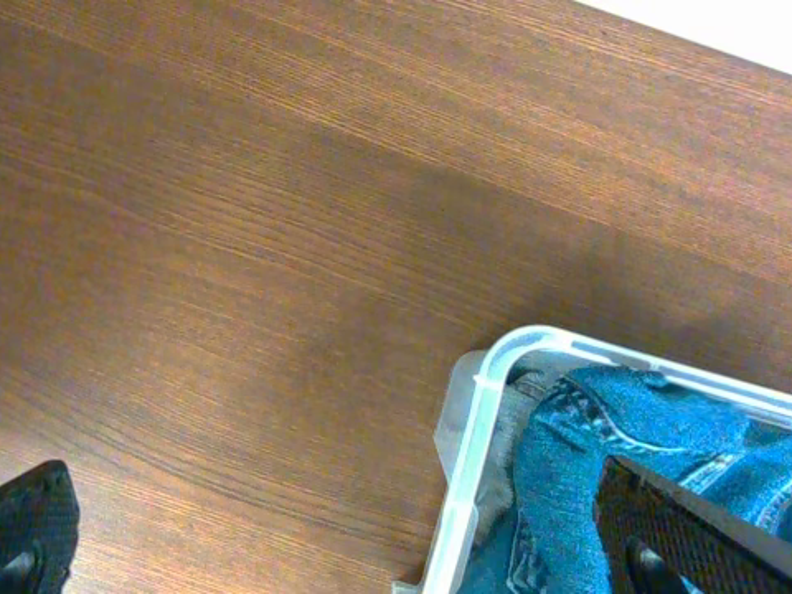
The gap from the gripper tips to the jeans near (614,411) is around 19.5 cm.
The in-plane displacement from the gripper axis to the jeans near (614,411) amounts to 12.6 cm to the right and 8.1 cm down.
